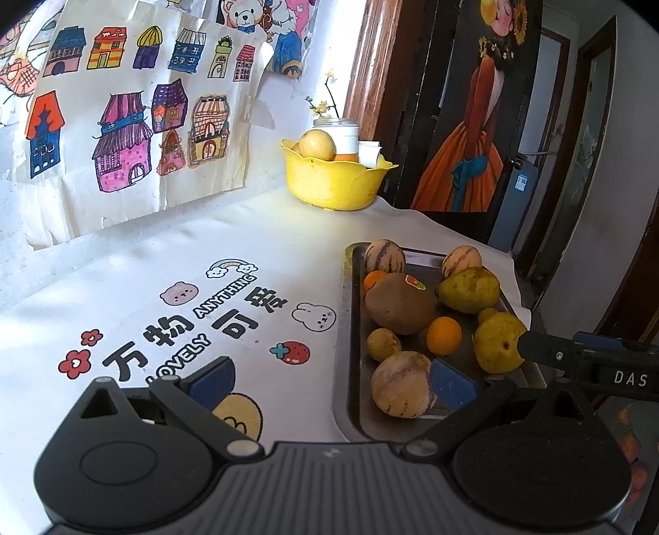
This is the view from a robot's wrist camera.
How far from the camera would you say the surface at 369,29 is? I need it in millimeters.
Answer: About 460mm from the camera.
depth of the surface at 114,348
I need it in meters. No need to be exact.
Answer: I'd say 0.19m.
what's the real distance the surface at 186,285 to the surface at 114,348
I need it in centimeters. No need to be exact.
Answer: That's roughly 10cm.
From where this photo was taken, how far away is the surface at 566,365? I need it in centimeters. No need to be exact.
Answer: About 13cm.
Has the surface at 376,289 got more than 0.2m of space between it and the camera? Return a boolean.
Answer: True
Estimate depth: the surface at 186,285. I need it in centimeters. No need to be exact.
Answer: It's roughly 28cm from the lens.
